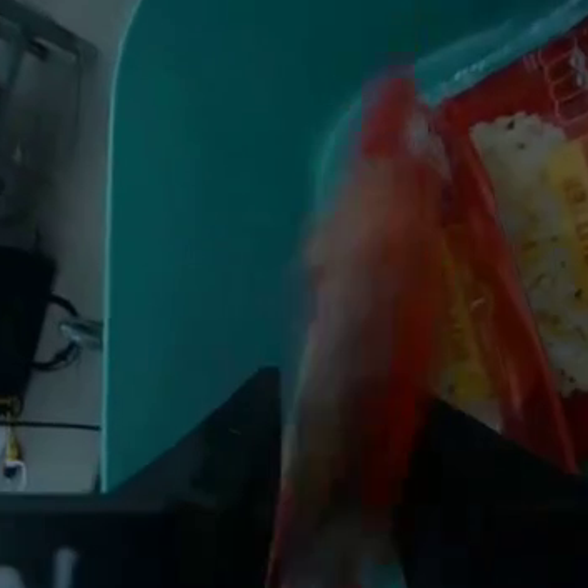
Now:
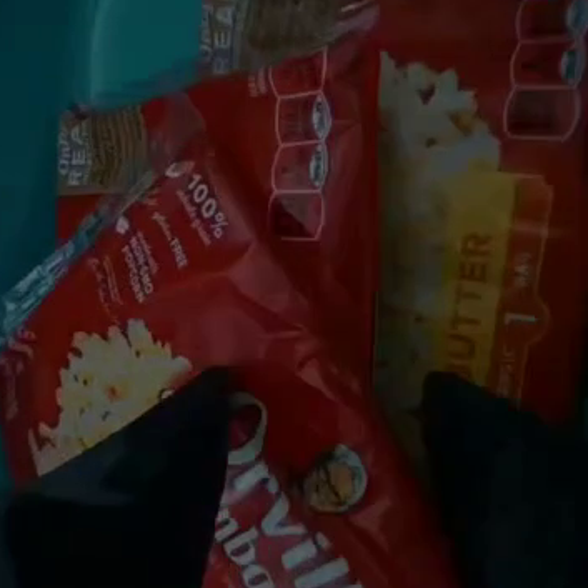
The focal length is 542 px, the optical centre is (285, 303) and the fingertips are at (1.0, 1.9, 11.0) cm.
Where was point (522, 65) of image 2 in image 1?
[557, 91]
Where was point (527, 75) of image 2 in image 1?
[561, 93]
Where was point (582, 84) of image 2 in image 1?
out of view
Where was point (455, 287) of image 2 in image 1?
[570, 210]
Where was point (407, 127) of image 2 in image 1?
[503, 147]
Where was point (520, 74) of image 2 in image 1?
[557, 94]
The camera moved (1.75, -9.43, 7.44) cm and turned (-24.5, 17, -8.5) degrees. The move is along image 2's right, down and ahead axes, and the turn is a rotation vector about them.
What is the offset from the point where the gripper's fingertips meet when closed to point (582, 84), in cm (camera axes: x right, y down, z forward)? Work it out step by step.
In image 1: out of view, so can't triangulate
Estimated depth ≈ 9.1 cm
Right of the camera = (x - centre x) × depth / focal length = (582 - 285) × 9.1 / 542 = 5.0 cm
Down from the camera = (y - centre y) × depth / focal length = (84 - 303) × 9.1 / 542 = -3.7 cm
From the fingertips = (right, down, depth) - fingertips = (5.0, -3.7, 9.1) - (1.0, 1.9, 11.0) = (4.0, -5.6, -1.9) cm
Would the fingertips close on that exact spot? no
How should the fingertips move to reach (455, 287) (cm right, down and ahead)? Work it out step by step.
In image 1: (570, 210)
Lens distortion: small
Corrected for the turn = (570, 210) rotated by (24.5, -17, 8.5) degrees = (443, -1)
Shift in y = -1 - 287 = -288 px
Pixels from centre = -1 - 303 = -304 px
Depth = (focal length × move down - pixels from centre × move ahead) / shift = (542 × (-9.43) - (-304) × 7.44) / (-288) = (-5111.06 - (-2261.76)) / (-288) = -2849.3 / (-288) = 9.9 cm
Right of the camera = (x - centre x) × depth / focal length = (455 - 285) × 9.9 / 542 = 3.1 cm
Down from the camera = (y - centre y) × depth / focal length = (287 - 303) × 9.9 / 542 = -0.3 cm
From the fingertips = (right, down, depth) - fingertips = (3.1, -0.3, 9.9) - (1.0, 1.9, 11.0) = (2.1, -2.2, -1.1) cm
Would the fingertips close on that exact spot? no
